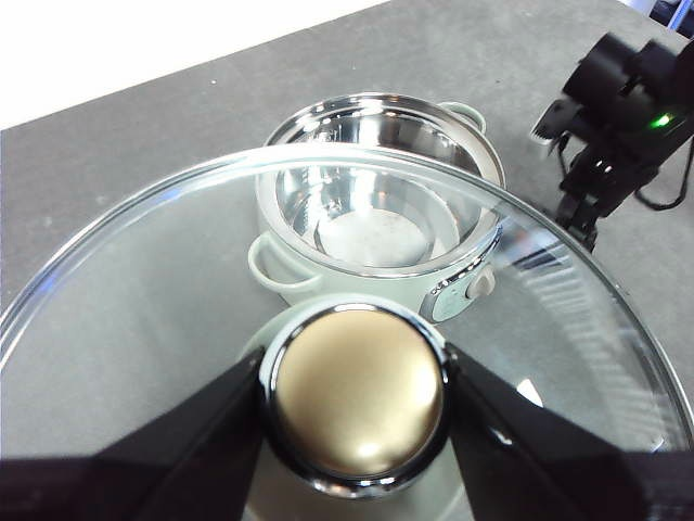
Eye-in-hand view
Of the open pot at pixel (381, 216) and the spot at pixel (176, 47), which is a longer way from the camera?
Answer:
The spot at pixel (176, 47) is more distant.
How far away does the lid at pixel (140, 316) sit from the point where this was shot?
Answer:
That's 52.4 cm.
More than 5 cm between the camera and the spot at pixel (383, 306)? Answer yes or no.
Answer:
Yes.
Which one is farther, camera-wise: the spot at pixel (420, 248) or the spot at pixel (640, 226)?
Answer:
My answer is the spot at pixel (640, 226).
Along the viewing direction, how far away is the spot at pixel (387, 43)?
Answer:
Estimated at 82.1 cm.
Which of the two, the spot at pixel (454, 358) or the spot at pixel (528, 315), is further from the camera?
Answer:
I think the spot at pixel (528, 315).
